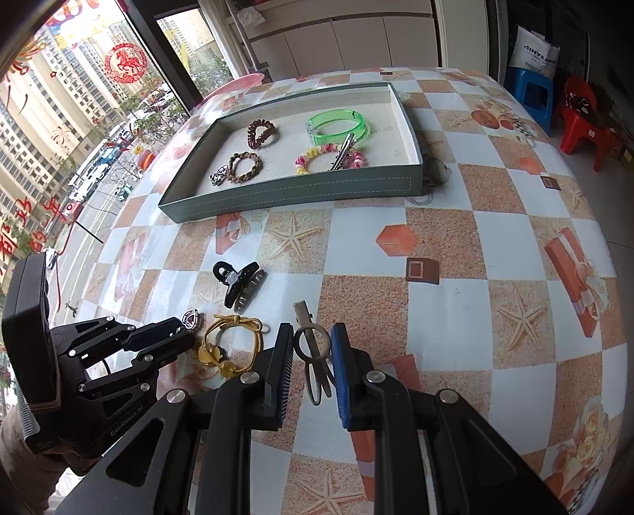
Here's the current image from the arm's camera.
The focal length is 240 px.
depth of pixel (335, 122)
Around 28.2 cm.

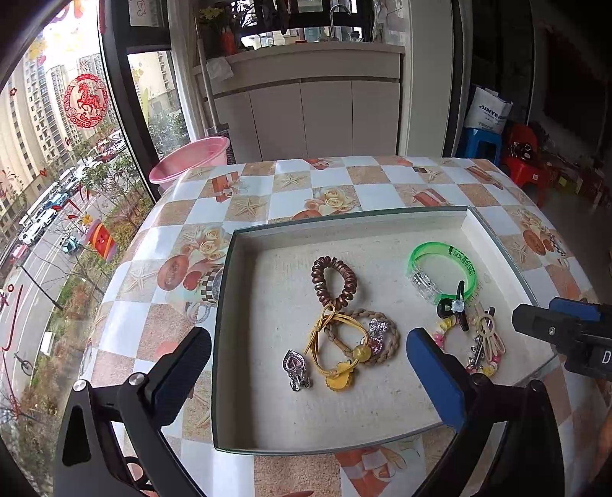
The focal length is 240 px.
depth of pixel (466, 286)
Around 20.6 cm.

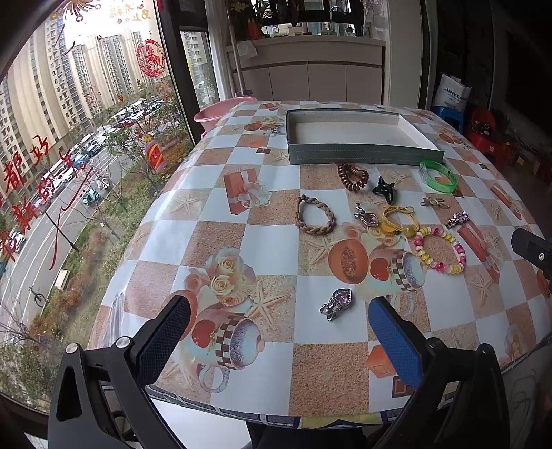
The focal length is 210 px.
depth of pixel (299, 317)
Around 17.5 cm.

